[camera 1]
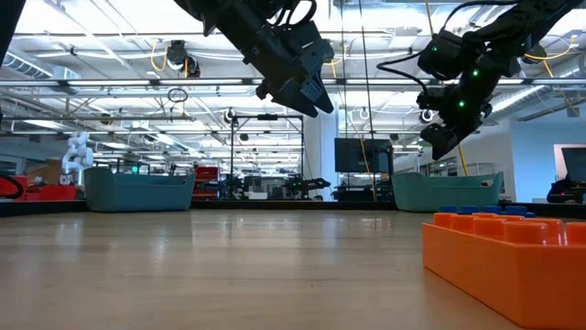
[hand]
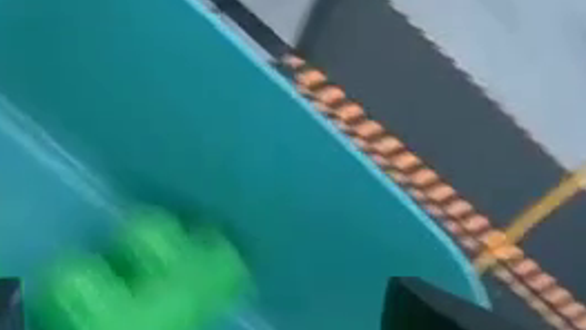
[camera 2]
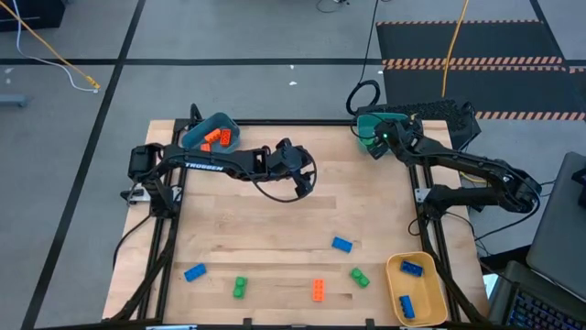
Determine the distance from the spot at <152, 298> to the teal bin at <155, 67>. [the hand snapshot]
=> 67 mm.
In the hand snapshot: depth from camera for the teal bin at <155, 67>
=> 206 mm.
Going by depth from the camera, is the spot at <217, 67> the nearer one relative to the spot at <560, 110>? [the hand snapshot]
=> Yes.
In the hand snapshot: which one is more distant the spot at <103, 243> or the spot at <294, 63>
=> The spot at <294, 63>.
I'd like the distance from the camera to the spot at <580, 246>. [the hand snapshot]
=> 2245 mm.
